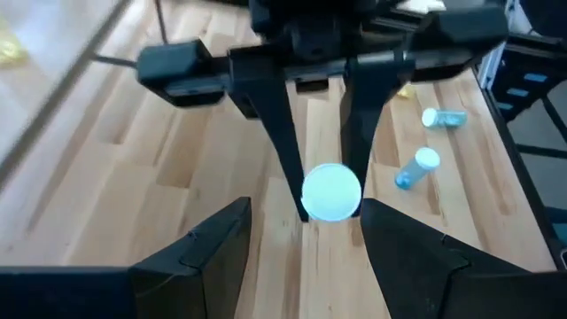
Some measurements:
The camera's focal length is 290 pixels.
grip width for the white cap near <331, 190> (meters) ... 0.026
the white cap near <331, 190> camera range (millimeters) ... 131
